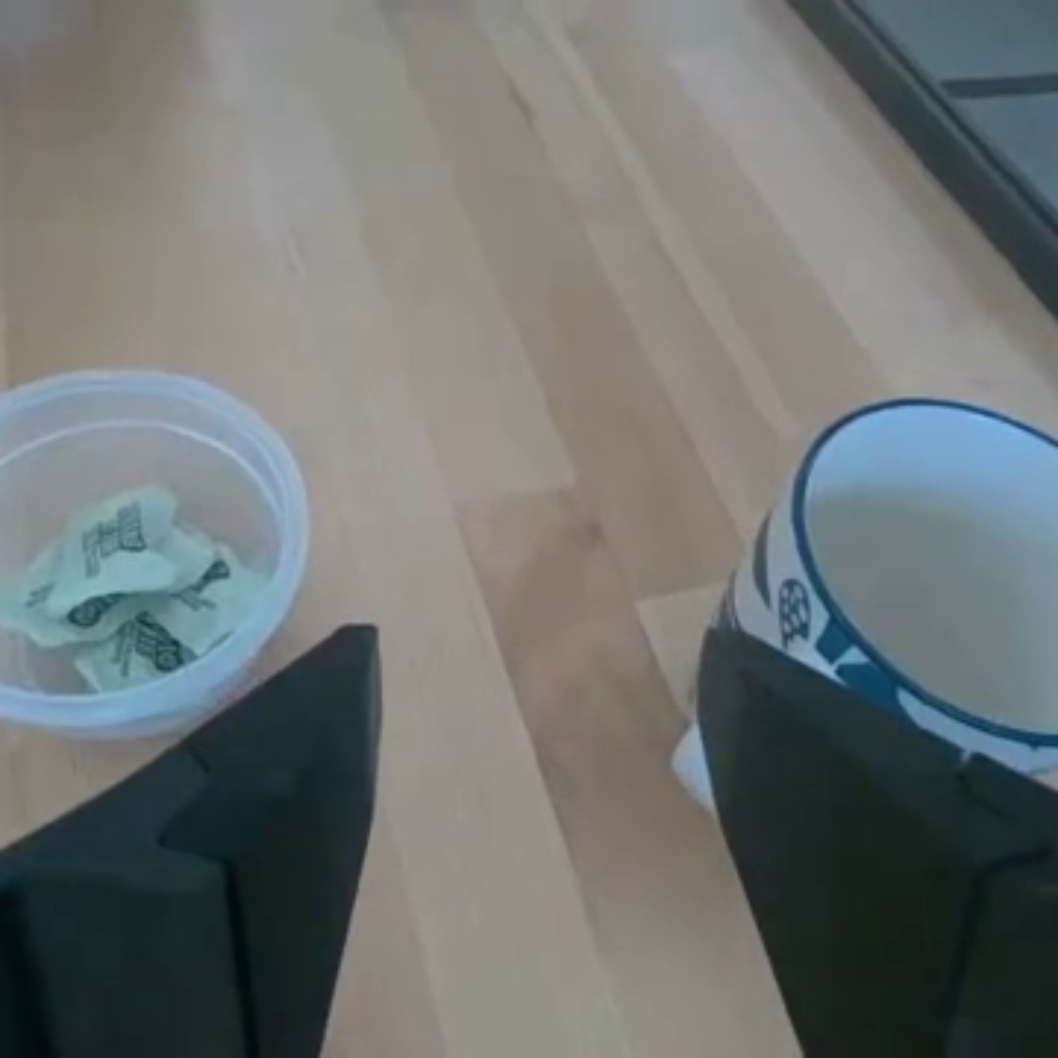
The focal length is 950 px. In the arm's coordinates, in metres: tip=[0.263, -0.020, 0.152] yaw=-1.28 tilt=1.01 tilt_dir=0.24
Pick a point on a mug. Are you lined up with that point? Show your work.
Mug: at (974, 601)
Where the gripper would land if lowered vertically: (435, 992)
Error right in the picture ~ 0.129 m
Error up in the picture ~ 0.079 m
Picture right, in the arm's axes = (cos(yaw), sin(yaw)) = (cos(-1.28), sin(-1.28)) = (0.287, -0.958)
Picture up, in the arm's axes = (-sin(yaw), cos(yaw)) = (0.958, 0.287)
Move = error right * picture right + error up * picture up = 0.129 * (0.287, -0.958) + 0.079 * (0.958, 0.287) = (0.113, -0.101) m
New position = tip + move = (0.263, -0.020) + (0.113, -0.101) = (0.376, -0.121) m
Distance to move = sqrt(0.113**2 + (-0.101)**2) = 0.152 m
Lined up (within 0.02 m)? 0.152 >= 0.02, so no
